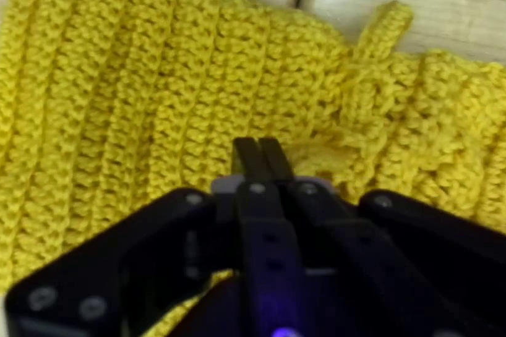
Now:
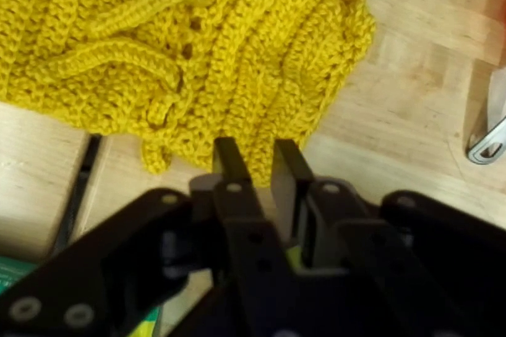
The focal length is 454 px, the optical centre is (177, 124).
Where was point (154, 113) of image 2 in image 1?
hidden
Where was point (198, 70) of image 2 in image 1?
hidden
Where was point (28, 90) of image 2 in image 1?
hidden
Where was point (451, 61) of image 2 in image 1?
out of view
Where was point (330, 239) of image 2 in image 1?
on the gripper
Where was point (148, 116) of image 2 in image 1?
out of view
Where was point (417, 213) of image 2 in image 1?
on the gripper
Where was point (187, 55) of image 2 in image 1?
hidden
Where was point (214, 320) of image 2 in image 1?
on the gripper
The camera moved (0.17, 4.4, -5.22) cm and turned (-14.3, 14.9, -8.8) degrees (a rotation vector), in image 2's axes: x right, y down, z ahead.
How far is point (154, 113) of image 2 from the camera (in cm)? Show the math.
In image 1: hidden, so can't triangulate
Estimated depth ≈ 26.5 cm
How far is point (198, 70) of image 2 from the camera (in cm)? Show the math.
In image 1: hidden, so can't triangulate
Estimated depth ≈ 26.2 cm
